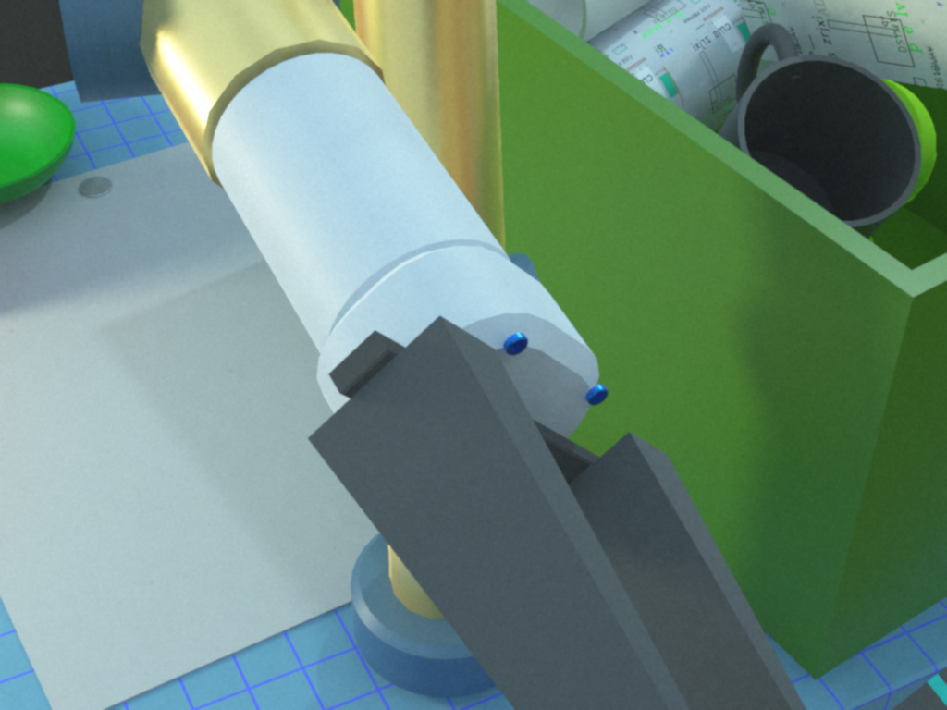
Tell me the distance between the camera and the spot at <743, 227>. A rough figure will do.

~611 mm

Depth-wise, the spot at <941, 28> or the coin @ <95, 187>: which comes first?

the spot at <941, 28>

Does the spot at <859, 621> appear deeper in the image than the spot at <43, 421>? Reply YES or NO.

NO

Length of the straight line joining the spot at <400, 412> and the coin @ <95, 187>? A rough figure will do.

~725 mm

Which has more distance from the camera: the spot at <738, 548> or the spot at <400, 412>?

the spot at <738, 548>

